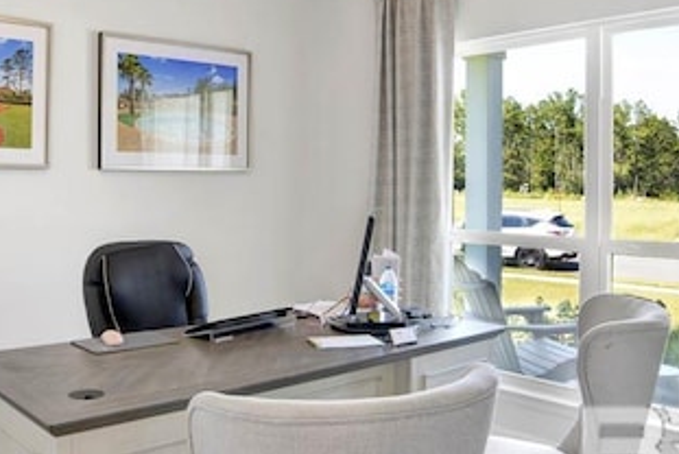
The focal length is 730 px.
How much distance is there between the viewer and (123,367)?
1953mm

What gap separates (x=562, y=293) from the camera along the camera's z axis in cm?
362

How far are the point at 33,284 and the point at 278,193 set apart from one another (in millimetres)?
1579

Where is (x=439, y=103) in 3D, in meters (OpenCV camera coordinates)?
(0.50, -0.63, 3.80)

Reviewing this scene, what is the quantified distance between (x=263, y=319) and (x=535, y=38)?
2.02 metres

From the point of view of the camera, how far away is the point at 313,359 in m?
2.12

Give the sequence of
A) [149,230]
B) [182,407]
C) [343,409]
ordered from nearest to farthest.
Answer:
1. [343,409]
2. [182,407]
3. [149,230]

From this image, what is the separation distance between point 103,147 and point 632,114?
2419 mm

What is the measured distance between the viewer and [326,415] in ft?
3.73

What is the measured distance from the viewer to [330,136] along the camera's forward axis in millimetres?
4454

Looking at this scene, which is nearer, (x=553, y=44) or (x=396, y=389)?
(x=396, y=389)

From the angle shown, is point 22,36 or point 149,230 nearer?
point 22,36

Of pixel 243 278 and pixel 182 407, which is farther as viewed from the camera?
pixel 243 278

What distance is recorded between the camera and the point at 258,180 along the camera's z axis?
425cm

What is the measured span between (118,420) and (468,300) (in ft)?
8.57

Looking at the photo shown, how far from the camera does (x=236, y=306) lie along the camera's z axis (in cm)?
417

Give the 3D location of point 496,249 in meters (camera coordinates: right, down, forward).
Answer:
(0.78, 0.11, 3.83)

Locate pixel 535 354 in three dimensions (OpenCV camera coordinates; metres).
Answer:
(0.94, 0.62, 3.75)

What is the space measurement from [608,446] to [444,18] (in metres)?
2.48

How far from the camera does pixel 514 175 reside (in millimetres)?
3743

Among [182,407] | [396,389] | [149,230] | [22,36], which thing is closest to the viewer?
[182,407]

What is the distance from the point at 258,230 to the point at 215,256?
1.13 feet

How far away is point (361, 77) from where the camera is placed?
4.29 meters
